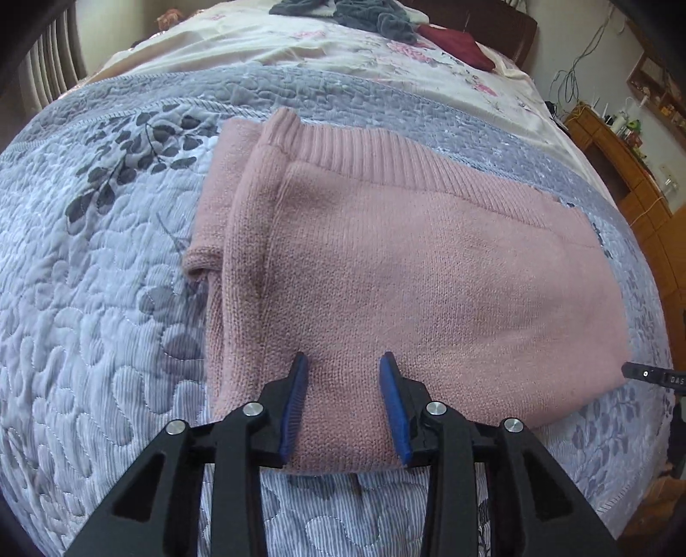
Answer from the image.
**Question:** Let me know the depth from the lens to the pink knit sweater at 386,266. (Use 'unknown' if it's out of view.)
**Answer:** About 146 millimetres

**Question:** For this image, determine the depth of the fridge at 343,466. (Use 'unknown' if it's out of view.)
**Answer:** unknown

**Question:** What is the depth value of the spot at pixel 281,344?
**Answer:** About 114 millimetres

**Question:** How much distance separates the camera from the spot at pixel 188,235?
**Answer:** About 143 millimetres

